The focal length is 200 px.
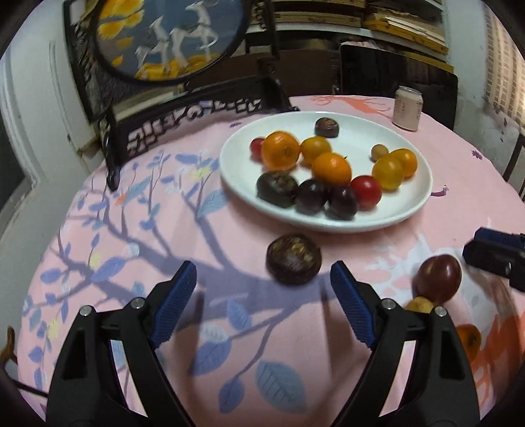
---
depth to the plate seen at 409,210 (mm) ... 130
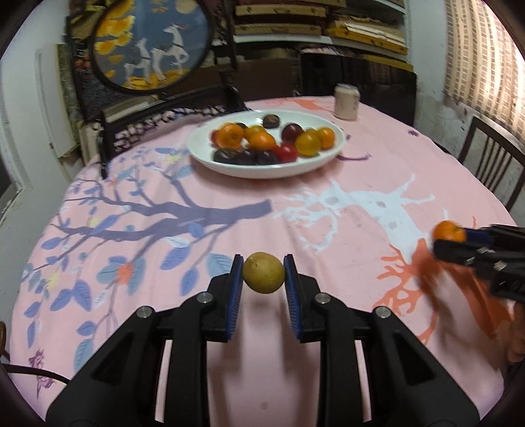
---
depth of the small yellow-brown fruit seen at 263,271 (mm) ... 105
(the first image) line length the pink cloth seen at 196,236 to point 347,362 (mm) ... 164
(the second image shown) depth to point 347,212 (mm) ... 212
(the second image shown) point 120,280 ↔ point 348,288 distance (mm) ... 215
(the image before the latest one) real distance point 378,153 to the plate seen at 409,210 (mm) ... 120
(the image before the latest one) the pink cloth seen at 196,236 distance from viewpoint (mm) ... 182
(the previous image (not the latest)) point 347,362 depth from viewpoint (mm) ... 93
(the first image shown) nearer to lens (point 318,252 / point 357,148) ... point 318,252
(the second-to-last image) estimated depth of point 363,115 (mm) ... 380
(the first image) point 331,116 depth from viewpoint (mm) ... 303
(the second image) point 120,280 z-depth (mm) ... 157
